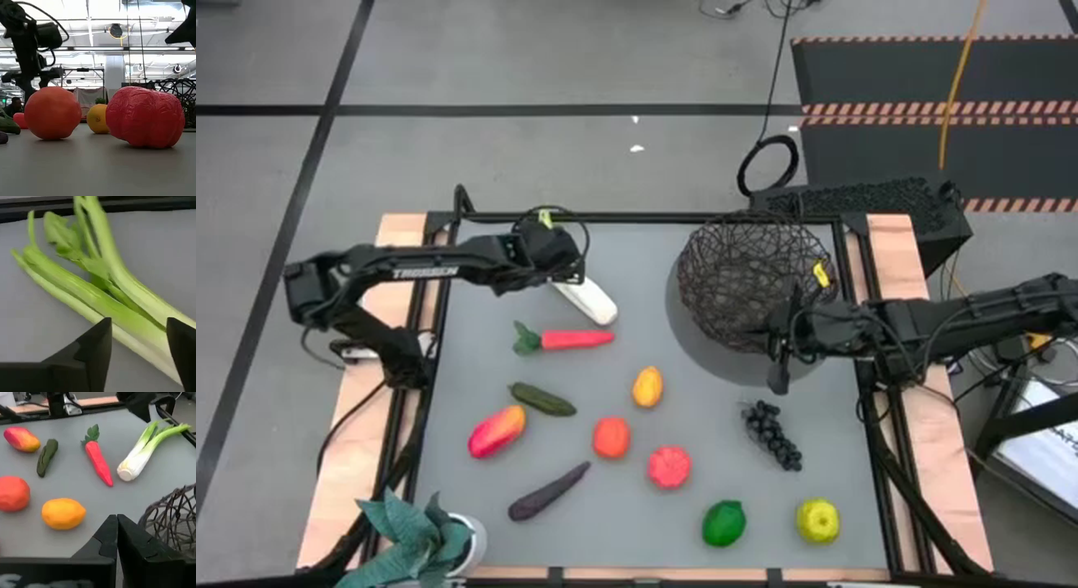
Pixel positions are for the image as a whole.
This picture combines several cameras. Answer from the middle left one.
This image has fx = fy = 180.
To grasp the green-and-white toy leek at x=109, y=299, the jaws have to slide left.
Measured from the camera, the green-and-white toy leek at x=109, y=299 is 17 cm away.
